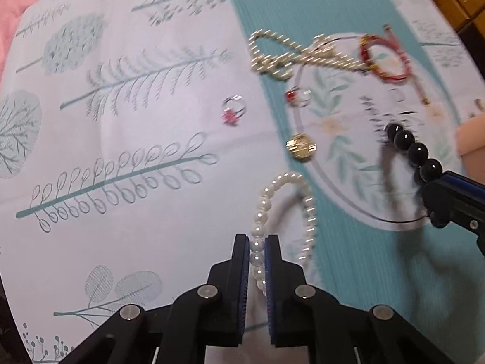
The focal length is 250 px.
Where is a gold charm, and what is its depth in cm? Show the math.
Position in the image: (302, 146)
Opposite edges: (292, 137), (311, 157)
Apparent size = sqrt((311 - 292)^2 + (157 - 137)^2) = 28 px
Real size ≈ 2.2 cm
Distance = focal length * real size / apparent size = 250 * 2.2 / 28 = 19.6 cm
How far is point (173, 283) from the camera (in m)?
0.159
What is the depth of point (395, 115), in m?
0.214
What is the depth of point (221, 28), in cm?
21.2
